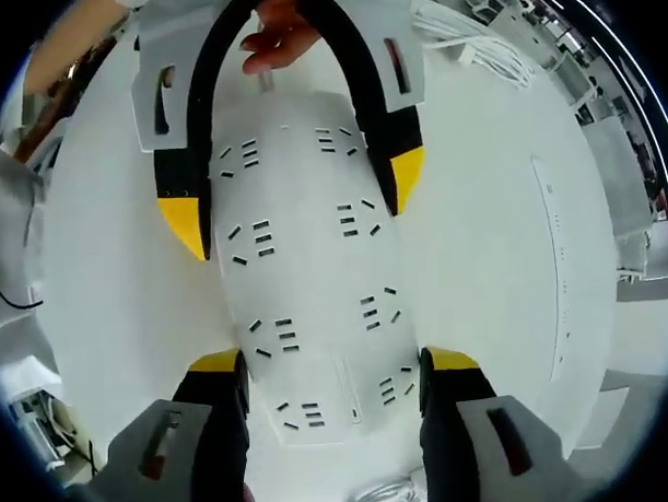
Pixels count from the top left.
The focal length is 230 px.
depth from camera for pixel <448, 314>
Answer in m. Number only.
0.144
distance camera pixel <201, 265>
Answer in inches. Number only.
4.8
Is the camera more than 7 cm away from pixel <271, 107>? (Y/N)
Y.
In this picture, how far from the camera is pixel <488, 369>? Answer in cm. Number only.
14.6
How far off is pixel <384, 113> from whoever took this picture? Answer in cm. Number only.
8.6
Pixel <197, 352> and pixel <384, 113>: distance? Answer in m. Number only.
0.165
